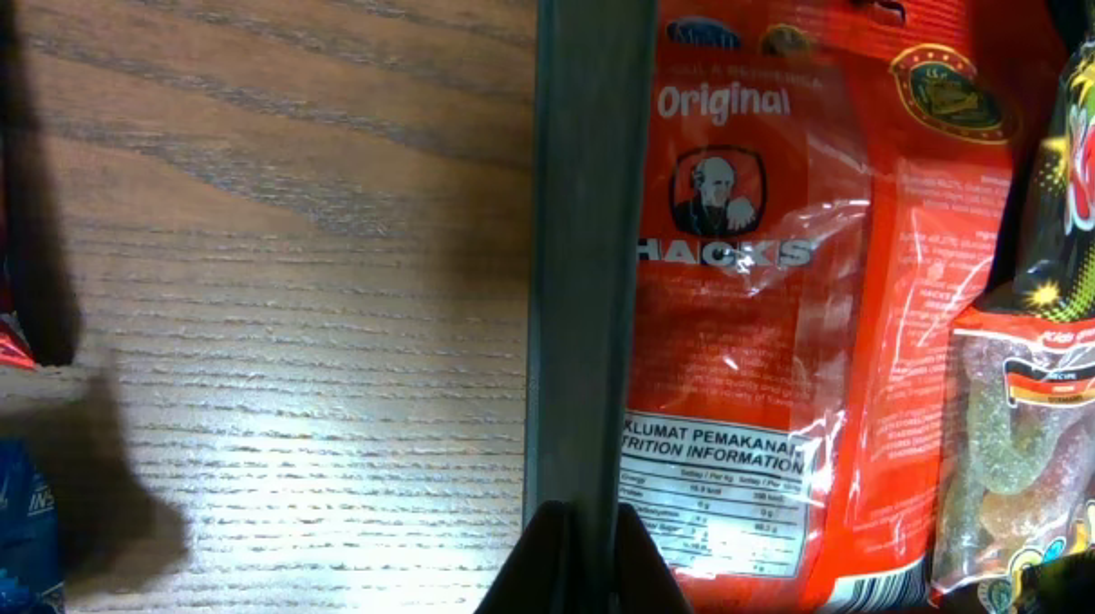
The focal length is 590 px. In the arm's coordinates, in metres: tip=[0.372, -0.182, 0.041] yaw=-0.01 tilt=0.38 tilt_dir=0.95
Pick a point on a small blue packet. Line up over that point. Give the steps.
Small blue packet: pixel (22, 508)
Going straight down, the gripper lands at: (544, 463)
Gap right in the image ≈ -0.099 m
Gap up in the image ≈ -0.005 m
Image right, in the arm's axes = (cos(yaw), sin(yaw)) = (cos(-0.01), sin(-0.01)) = (1.000, -0.010)
Image up, in the arm's axes = (-sin(yaw), cos(yaw)) = (0.010, 1.000)
Move = gap right × image right + gap up × image up = -0.099 × (1.000, -0.010) + (-0.005) × (0.010, 1.000) = (-0.099, -0.004) m
Target = tip + move = (0.372, -0.182) + (-0.099, -0.004) = (0.273, -0.186) m
Distance to move = √((-0.099)² + (-0.004)²) = 0.099 m
Lined up to begin with (within 0.02 m)? 0.099 ≥ 0.02, so no
